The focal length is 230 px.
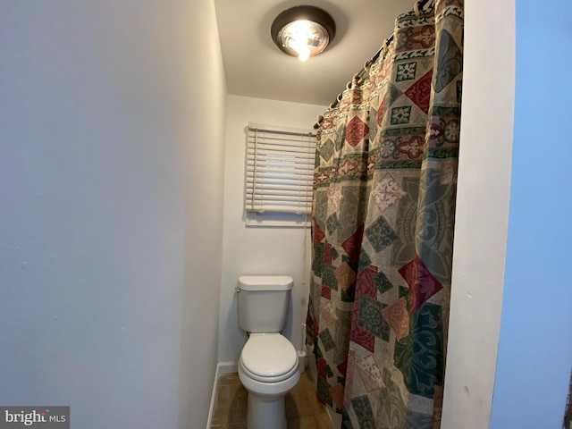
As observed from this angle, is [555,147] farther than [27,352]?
Yes

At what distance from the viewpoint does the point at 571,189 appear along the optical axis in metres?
0.46

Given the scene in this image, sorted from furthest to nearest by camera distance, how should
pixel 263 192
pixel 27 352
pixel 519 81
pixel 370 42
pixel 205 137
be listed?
pixel 263 192 > pixel 370 42 > pixel 205 137 > pixel 519 81 > pixel 27 352

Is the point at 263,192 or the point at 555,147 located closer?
the point at 555,147

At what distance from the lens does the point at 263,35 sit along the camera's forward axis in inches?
48.7

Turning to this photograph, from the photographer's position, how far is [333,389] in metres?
1.19

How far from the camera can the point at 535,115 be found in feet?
1.45

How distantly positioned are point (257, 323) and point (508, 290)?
1.53 m

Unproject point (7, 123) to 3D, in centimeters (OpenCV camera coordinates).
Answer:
(-25, -8, 21)

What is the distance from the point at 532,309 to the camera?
1.48 feet

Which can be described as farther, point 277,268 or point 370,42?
point 277,268

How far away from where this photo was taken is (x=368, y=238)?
0.94 meters

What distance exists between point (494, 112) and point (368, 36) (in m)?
1.05

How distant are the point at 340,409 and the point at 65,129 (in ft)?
4.94

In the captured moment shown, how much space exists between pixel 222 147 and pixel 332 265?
3.54 ft

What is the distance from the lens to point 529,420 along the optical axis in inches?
18.6

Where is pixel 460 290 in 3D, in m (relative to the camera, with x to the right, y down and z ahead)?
(0.40, 0.17, 0.53)

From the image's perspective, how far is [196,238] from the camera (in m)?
0.85

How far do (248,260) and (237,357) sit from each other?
30.8 inches

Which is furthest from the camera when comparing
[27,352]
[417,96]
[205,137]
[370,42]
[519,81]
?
[370,42]

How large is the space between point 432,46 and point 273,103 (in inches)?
49.8

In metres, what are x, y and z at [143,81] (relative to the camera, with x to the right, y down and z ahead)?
(-0.27, -0.25, 0.44)

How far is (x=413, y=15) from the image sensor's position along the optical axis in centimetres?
83
